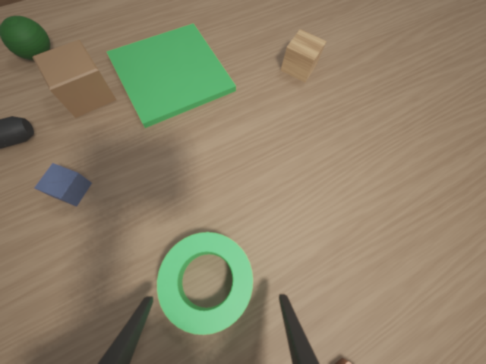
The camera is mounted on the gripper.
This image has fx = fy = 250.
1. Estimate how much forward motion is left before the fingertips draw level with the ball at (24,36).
106 mm
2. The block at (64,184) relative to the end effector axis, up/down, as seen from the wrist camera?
up 52 mm
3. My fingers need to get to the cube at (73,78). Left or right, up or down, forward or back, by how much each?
left 99 mm, up 119 mm and forward 74 mm
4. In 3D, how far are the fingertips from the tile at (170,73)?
178 mm
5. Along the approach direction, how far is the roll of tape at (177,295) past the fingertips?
6 mm
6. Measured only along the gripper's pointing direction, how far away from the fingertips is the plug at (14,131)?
68 mm
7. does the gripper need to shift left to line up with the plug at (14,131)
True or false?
true
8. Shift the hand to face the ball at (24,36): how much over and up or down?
left 149 mm and up 152 mm
